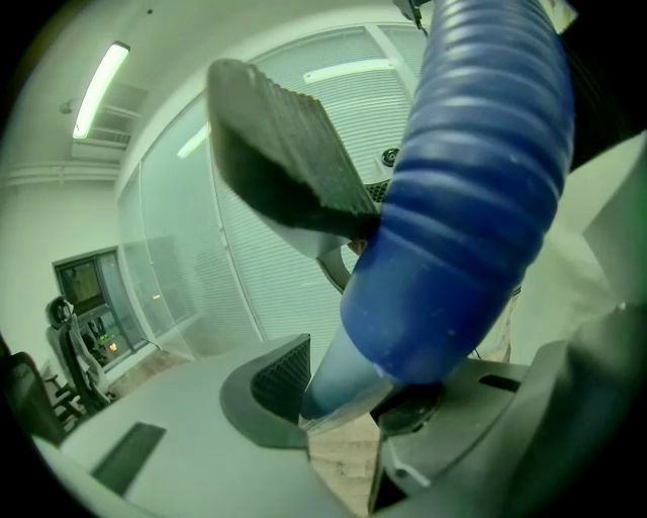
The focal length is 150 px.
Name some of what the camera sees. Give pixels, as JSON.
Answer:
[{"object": "handle", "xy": [456, 201]}]

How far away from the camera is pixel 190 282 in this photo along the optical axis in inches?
38.71

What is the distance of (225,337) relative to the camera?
1041 millimetres

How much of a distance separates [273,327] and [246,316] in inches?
8.21

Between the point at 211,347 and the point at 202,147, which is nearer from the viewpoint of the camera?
the point at 202,147

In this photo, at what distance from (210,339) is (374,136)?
192.5 cm

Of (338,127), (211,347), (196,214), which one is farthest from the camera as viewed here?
(211,347)

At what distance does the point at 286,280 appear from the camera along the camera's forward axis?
2.713 ft

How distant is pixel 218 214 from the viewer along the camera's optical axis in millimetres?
794

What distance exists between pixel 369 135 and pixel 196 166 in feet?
3.631

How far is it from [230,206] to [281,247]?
40.0cm

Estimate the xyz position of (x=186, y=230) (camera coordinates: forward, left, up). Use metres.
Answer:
(0.877, 1.037, 0.209)

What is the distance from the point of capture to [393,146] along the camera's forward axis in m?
0.590

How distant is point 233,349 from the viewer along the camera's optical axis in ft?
3.434

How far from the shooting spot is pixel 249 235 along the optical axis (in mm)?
804

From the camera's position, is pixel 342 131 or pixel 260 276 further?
pixel 260 276

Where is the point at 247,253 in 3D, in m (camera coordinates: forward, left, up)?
(0.828, 0.468, 0.030)

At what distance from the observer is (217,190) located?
767mm
